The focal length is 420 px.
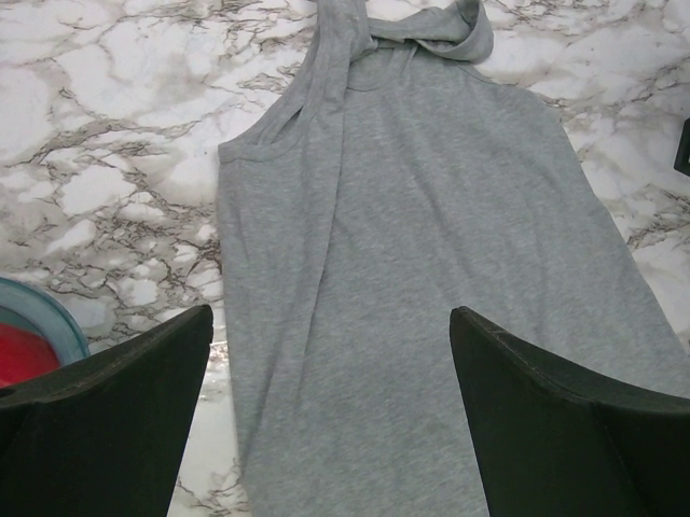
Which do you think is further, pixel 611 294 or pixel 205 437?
pixel 611 294

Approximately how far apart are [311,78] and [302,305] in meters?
0.216

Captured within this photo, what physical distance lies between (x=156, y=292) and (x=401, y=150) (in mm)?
251

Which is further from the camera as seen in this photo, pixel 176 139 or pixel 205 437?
pixel 176 139

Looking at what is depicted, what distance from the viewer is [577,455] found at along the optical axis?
0.224ft

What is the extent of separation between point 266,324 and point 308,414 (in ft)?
0.259

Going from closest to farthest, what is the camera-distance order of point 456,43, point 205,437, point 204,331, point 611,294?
1. point 204,331
2. point 205,437
3. point 611,294
4. point 456,43

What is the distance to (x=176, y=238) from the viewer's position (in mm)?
352

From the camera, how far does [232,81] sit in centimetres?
39.4

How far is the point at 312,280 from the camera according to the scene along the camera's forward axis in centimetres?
36.0

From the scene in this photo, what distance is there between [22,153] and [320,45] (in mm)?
275

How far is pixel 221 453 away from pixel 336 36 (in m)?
0.374

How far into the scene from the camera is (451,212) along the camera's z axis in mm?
393

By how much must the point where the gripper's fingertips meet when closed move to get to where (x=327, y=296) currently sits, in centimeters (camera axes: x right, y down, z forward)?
(-1.1, 0.9, 21.0)

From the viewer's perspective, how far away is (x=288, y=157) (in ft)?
1.259

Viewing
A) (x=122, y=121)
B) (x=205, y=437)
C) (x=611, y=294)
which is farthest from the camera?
(x=611, y=294)

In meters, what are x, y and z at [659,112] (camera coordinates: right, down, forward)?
(0.345, -0.168, 0.463)

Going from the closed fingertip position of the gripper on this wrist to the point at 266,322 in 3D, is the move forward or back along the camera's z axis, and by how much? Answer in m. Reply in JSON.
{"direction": "forward", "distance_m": 0.198}

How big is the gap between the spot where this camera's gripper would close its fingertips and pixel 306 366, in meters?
0.206

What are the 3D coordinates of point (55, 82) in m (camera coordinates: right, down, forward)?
(-0.258, -0.160, 0.368)

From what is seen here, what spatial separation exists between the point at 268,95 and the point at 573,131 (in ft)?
1.030

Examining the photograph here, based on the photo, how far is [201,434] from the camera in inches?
12.60

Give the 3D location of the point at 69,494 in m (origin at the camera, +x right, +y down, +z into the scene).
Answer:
(-0.050, 0.041, 0.075)

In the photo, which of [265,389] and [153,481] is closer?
[153,481]

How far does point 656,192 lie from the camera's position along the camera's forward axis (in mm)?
437

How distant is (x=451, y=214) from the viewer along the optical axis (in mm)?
393

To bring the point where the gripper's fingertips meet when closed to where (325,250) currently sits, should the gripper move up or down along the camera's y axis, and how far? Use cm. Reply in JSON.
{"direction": "up", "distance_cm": 3.0}
